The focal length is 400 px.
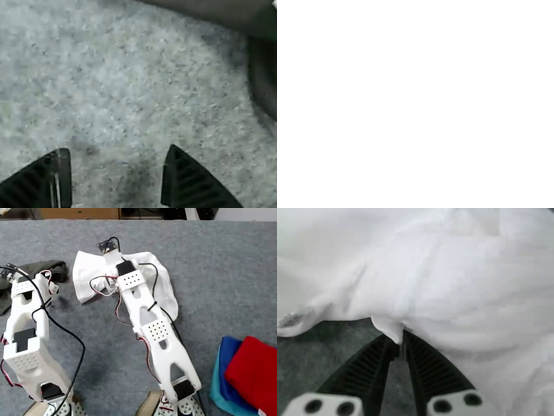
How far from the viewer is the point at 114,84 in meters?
0.13

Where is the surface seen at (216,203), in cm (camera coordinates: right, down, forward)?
(1.9, 2.4, 10.2)

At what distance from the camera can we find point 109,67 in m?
0.12

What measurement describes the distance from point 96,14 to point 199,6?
29 millimetres

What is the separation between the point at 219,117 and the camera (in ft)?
0.47

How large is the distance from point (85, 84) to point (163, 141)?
1.35 inches

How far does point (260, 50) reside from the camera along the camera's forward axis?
0.14 meters

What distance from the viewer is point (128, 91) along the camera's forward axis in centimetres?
12.9

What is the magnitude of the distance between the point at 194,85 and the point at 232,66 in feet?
0.05

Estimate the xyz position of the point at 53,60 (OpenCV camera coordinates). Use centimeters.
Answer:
(-2.5, -1.3, 11.9)

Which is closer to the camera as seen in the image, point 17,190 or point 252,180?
point 17,190

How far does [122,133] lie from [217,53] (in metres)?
0.04

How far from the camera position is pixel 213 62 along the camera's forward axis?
13.6cm

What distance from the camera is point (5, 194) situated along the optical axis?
4.01 inches

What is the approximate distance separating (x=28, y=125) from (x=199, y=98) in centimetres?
5.7

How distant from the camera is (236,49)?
137 millimetres

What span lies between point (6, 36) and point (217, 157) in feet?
0.27

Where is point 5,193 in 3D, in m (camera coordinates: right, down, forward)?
(-0.034, 0.023, 0.102)

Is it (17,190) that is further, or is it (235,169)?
(235,169)

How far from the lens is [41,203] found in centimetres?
10.5

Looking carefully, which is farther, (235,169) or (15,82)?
(235,169)
